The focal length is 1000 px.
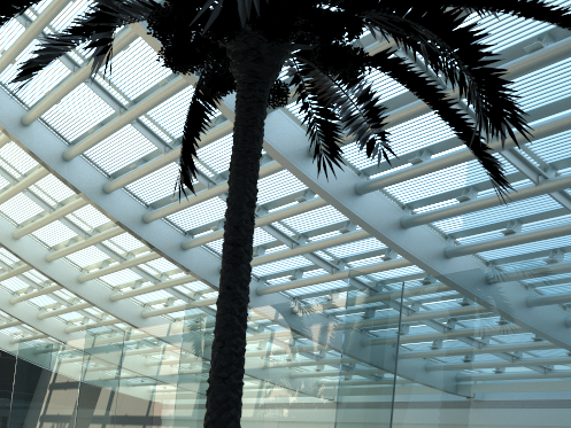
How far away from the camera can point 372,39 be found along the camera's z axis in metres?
12.8

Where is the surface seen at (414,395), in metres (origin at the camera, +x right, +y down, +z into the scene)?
(0.96, 1.34, 7.35)

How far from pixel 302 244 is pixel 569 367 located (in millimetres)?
12017

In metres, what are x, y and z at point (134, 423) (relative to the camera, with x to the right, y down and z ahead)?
(-1.80, 2.48, 11.71)

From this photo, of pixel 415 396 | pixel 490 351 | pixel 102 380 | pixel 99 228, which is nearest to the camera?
pixel 490 351

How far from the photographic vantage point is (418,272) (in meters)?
18.1

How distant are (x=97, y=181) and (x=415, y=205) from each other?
6891 mm

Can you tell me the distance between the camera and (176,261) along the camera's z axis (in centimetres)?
2027

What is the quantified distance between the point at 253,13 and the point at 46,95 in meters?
11.4

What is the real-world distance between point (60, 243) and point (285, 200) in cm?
928

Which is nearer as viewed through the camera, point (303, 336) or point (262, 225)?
point (303, 336)

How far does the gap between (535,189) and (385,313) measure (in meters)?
6.20

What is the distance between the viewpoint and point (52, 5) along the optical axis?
1534 centimetres

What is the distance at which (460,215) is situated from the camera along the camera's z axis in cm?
1457

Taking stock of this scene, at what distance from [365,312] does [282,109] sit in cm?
782

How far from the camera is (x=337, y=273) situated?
60.8ft

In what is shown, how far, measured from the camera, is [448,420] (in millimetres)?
6951

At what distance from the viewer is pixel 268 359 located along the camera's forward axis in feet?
30.6

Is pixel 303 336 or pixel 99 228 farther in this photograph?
pixel 99 228

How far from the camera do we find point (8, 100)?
751 inches

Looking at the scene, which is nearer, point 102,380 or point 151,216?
point 102,380

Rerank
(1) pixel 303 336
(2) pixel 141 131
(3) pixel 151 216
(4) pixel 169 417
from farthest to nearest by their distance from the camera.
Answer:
(3) pixel 151 216, (2) pixel 141 131, (4) pixel 169 417, (1) pixel 303 336

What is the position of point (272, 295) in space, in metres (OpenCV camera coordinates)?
(-0.27, 1.73, 21.29)
